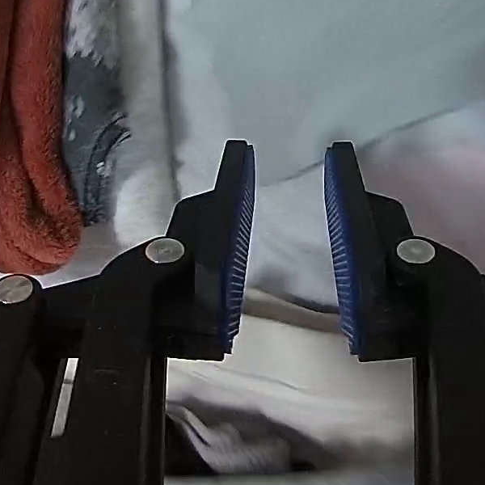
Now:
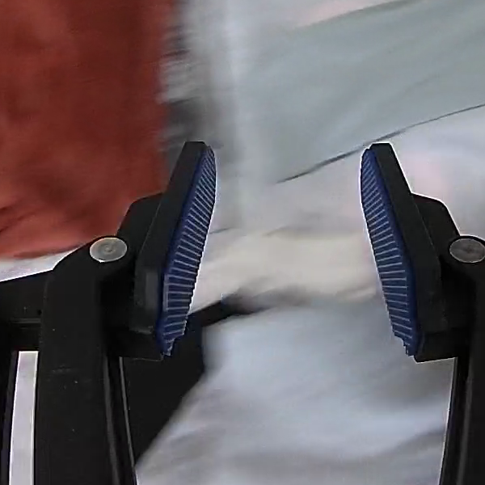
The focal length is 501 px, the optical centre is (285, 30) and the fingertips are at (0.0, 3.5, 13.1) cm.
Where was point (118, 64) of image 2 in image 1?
out of view
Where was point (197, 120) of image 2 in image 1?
[124, 78]
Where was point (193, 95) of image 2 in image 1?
[109, 40]
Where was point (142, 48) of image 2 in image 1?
out of view
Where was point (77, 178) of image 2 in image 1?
out of view
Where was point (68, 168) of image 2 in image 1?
out of view
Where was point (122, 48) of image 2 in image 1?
out of view
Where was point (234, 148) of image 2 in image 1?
[176, 120]
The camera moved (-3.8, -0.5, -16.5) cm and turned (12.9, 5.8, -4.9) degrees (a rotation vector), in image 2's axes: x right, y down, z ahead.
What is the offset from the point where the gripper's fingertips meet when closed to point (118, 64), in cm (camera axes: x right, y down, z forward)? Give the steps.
Same point in image 1: out of view, so can't triangulate
Estimated depth ≈ 34.5 cm
Right of the camera ≈ -12.0 cm
Down from the camera ≈ 2.4 cm
Offset = (right, down, depth) - fingertips = (-12.0, 2.4, 34.5) - (0.0, 3.5, 13.1) = (-12.0, -1.1, 21.4) cm
Between the fingers? no
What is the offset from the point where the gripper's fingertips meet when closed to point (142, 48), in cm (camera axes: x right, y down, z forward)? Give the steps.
Same point in image 1: out of view, so can't triangulate
Estimated depth ≈ 36.7 cm
Right of the camera ≈ -10.8 cm
Down from the camera ≈ 1.4 cm
Offset = (right, down, depth) - fingertips = (-10.8, 1.4, 36.7) - (0.0, 3.5, 13.1) = (-10.8, -2.1, 23.6) cm
Between the fingers? no
